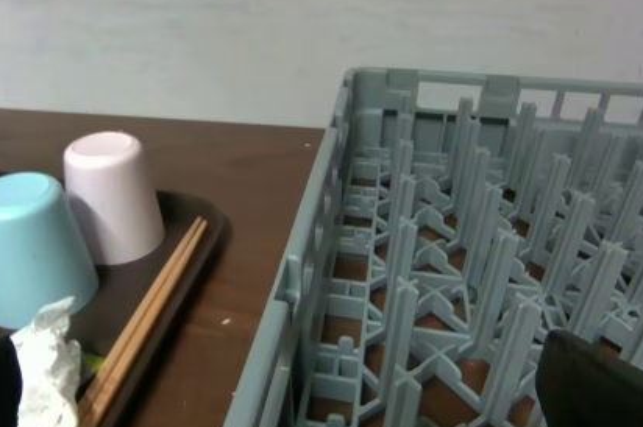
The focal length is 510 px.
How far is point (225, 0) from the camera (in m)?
0.566
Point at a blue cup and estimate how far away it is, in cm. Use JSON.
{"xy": [33, 267], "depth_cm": 31.5}
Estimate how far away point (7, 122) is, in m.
0.637
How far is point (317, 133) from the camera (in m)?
0.606
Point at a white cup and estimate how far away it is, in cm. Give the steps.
Location: (106, 173)
Endpoints: (95, 134), (130, 261)
Apparent size = √((130 - 95)² + (261 - 134)²) = 132 px
True size ≈ 9.9 cm
Depth = focal length × true size / apparent size = 510 × 9.9 / 132 = 38.2 cm
